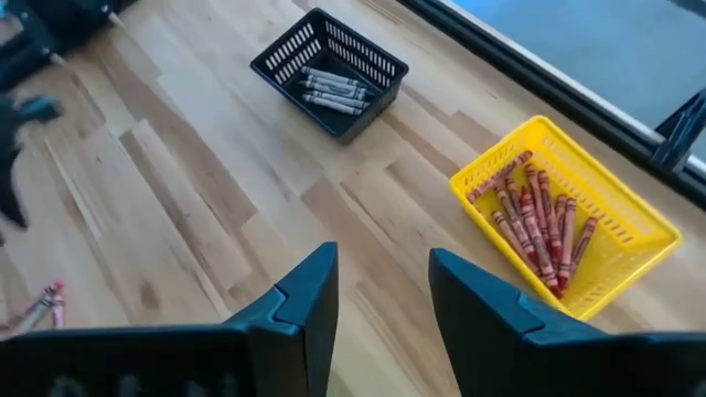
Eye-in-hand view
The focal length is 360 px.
**Within 4.8cm, is the end effector aimed at the black bin @ [320, 44]?**
No.

**Distance the end effector must still advance to draw level with the black bin @ [320, 44]? In cm, please.**
39.8

**how much do we shift the wrist sideways to center the fingers on the yellow bin @ [635, 238]
In cm, please. Use signs: + is right.**
+23.0

**Still short of the yellow bin @ [635, 238] after the jaws advance 8.3cm straight ahead?**
Yes.

